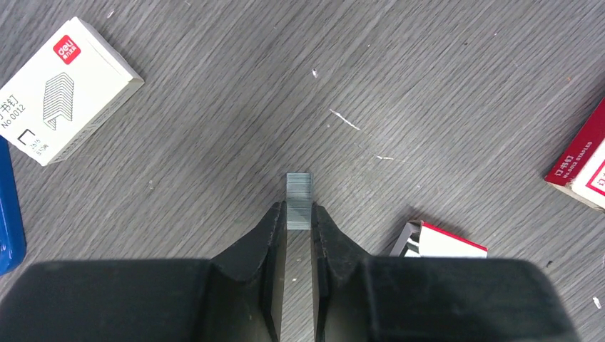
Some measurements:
[request] Is it the case that the open red tray at (439, 248) is closer to the camera than the white staple box at (68, 89)? Reply YES or NO.
[reply] NO
[request] In terms of distance to the camera, which is greater: the spot at pixel (265, 330) or the spot at pixel (38, 17)? Tell me briefly.
[reply] Farther: the spot at pixel (38, 17)
[request] What distance separates the closed red box at (581, 167) from the camera? Round it. Tell me briefly.
[reply] Estimated at 5 inches.
[request] Say how far the closed red box at (581, 167) is from the spot at pixel (292, 214). Round it. Tell me briefly.
[reply] Close to 5 inches.
[request] Distance of the spot at pixel (292, 214) from the lens? Round it. Answer in a sentence.
[reply] I'd say 6 inches.
[request] Are the camera and the spot at pixel (121, 135) less than 10 inches apart? Reply YES or NO.
[reply] YES
[request] How far does the spot at pixel (393, 157) lie from the point of view of this shot? Round it. Tell me briefly.
[reply] Maybe 6 inches.
[request] What's the camera depth reading for the spot at pixel (532, 45)? Round it. Answer in a sentence.
[reply] It's about 5 inches away.
